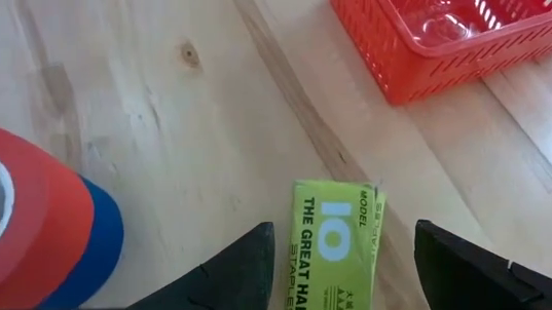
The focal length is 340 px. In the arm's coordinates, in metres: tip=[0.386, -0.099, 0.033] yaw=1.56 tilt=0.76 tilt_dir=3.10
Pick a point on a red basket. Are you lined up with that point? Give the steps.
Red basket: pixel (420, 55)
Spot straight below the gripper: (346, 251)
Gap right in the picture ≈ 0.028 m
Gap up in the picture ≈ 0.070 m
Picture right, in the arm's axes = (cos(yaw), sin(yaw)) = (cos(1.56), sin(1.56)) = (0.011, 1.000)
Picture up, in the arm's axes = (-sin(yaw), cos(yaw)) = (-1.000, 0.011)
Move = gap right × picture right + gap up × picture up = 0.028 × (0.011, 1.000) + 0.070 × (-1.000, 0.011) = (-0.070, 0.029) m
Target = tip + move = (0.386, -0.099) + (-0.070, 0.029) = (0.316, -0.070) m
Length of the move = √((-0.070)² + 0.029²) = 0.076 m
Lined up (within 0.02 m)? 0.076 ≥ 0.02, so no
